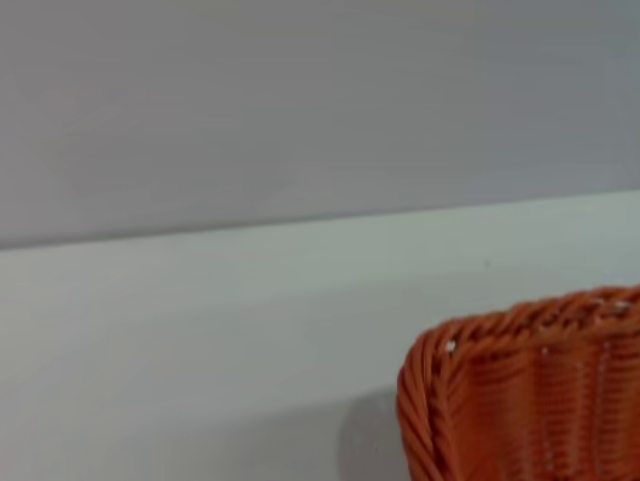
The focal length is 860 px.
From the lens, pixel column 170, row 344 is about 422 mm away.
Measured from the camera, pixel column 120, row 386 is 401 mm away.
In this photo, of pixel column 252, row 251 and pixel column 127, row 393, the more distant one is pixel column 252, row 251.
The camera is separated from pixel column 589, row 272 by 482 mm.
